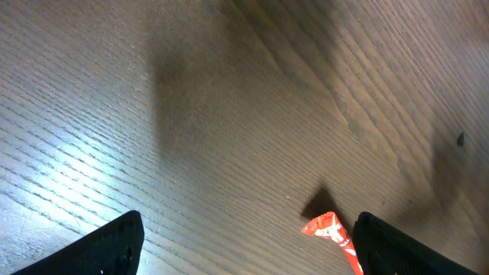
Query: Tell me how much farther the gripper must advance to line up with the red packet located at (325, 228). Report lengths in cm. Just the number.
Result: 9
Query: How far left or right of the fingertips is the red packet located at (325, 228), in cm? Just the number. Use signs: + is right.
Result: 7
